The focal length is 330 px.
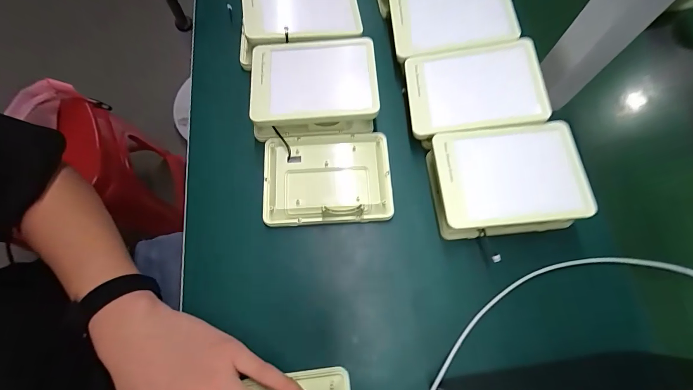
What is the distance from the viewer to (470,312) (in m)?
0.312

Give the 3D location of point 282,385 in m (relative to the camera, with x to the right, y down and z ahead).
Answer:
(-0.053, 0.158, 0.271)

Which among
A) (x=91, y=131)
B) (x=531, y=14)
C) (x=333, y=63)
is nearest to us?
(x=333, y=63)

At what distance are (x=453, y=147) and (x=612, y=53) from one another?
0.166 m

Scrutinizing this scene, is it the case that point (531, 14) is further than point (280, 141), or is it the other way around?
point (531, 14)

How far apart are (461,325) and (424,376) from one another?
0.057 metres

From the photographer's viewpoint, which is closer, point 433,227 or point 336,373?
point 336,373

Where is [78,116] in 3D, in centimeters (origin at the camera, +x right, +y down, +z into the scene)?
(-61.1, -17.8, 74.7)

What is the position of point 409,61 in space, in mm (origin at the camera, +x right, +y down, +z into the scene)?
(71, -151, 372)

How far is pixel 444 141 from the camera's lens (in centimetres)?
32.9

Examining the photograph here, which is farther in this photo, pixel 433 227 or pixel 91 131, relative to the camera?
pixel 91 131

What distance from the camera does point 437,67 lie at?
37.1 cm

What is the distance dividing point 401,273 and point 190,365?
0.660 ft

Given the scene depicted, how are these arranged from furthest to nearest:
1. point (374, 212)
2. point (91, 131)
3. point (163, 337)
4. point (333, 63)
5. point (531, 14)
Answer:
point (531, 14) → point (91, 131) → point (333, 63) → point (374, 212) → point (163, 337)

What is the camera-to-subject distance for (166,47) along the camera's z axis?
2.788 feet

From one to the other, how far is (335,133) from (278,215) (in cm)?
11.2

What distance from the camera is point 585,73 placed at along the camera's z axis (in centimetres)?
32.9

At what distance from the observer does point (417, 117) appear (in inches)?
13.71

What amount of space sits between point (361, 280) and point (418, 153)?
15.6cm

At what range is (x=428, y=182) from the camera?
0.359 metres

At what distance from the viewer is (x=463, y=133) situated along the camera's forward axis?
330 mm

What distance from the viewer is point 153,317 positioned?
284 mm

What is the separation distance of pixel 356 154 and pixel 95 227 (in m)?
0.284
